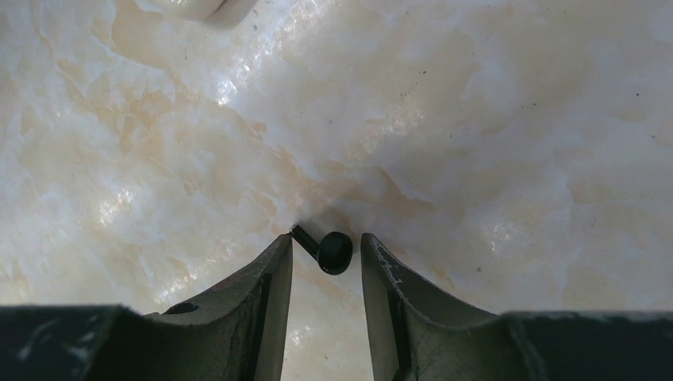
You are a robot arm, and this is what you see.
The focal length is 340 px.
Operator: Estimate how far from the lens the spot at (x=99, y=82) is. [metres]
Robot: 0.178 metres.
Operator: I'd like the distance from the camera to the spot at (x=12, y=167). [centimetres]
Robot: 21.5 centimetres.
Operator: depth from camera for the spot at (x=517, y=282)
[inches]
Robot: 5.4 inches.
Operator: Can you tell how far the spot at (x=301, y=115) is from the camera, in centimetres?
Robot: 14.8 centimetres.
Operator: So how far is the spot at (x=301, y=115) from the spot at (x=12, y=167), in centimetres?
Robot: 20.3 centimetres.
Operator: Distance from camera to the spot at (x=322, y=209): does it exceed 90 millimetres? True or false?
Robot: True.
